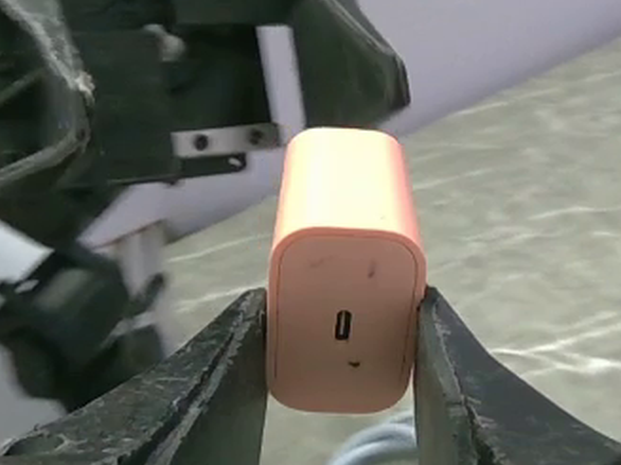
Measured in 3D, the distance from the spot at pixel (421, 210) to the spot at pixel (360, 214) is 54 centimeters.
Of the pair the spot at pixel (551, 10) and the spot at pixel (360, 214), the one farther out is the spot at pixel (551, 10).
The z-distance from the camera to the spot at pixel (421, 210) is 66 centimeters.
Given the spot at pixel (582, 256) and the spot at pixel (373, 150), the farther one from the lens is the spot at pixel (582, 256).
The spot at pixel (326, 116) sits 24 centimeters from the camera.
